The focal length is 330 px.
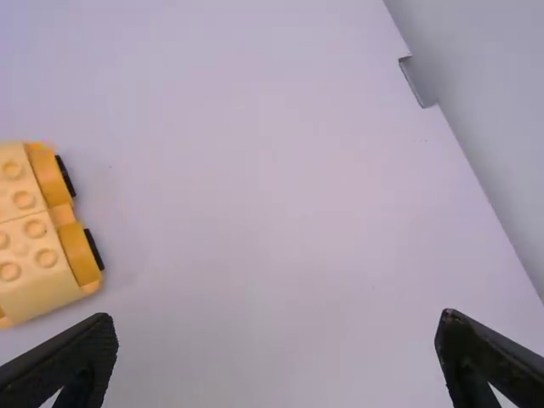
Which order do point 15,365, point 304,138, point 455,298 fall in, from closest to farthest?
point 15,365
point 304,138
point 455,298

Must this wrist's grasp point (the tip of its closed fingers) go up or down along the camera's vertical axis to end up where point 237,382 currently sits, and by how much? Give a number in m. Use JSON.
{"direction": "down", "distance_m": 0.081}

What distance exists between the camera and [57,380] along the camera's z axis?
0.233 ft

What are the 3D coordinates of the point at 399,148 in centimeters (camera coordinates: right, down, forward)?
(13.1, -6.2, 34.5)

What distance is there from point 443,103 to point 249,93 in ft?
0.86

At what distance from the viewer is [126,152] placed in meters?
0.23

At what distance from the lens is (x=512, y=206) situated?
383 mm

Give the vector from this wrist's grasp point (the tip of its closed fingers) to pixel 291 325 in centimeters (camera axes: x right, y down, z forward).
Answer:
(1.3, 5.2, 15.1)

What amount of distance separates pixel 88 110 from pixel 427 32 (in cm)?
38.0

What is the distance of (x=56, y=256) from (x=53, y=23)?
176mm

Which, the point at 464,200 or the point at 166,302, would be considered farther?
the point at 464,200

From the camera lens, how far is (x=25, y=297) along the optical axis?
163 millimetres

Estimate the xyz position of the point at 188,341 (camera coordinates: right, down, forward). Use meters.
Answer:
(-0.055, 0.087, 0.215)

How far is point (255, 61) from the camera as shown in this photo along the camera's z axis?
0.30 meters

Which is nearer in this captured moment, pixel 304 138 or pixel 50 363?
pixel 50 363

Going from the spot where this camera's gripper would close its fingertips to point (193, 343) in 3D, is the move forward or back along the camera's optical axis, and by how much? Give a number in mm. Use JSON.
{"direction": "forward", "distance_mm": 121}

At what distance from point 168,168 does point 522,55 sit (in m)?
0.36

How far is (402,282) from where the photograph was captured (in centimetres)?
29.9

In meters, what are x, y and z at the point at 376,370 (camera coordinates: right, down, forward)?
(0.083, 0.130, 0.265)

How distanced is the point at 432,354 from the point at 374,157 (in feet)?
0.61

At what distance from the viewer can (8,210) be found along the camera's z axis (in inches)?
6.43

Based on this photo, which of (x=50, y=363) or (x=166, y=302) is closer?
(x=50, y=363)

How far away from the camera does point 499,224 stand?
38.1 cm

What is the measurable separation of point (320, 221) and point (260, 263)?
0.214 ft

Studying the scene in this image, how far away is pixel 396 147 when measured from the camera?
1.126 feet

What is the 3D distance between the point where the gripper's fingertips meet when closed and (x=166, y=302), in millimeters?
143

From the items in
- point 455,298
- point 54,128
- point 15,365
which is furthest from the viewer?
point 455,298
